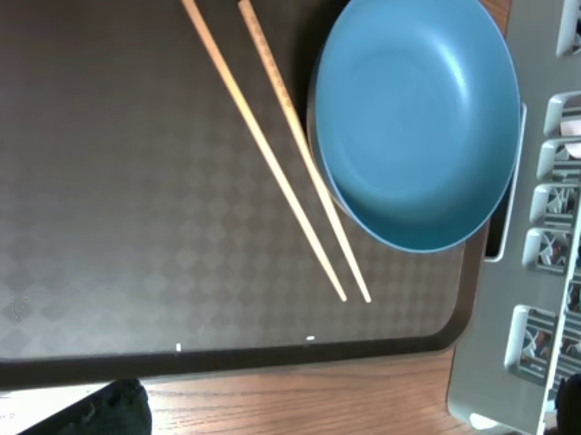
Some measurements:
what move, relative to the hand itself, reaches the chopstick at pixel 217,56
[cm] 8.5 cm left, 5.7 cm up and 24.0 cm forward from the fingertips.
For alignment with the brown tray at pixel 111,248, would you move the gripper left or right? Left.
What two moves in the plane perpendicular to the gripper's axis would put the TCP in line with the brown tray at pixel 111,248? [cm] The alignment correction needed for the brown tray at pixel 111,248 in gripper coordinates is 14.4 cm left and 4.7 cm down.
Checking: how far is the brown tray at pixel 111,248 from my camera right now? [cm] The brown tray at pixel 111,248 sits about 26.7 cm away.
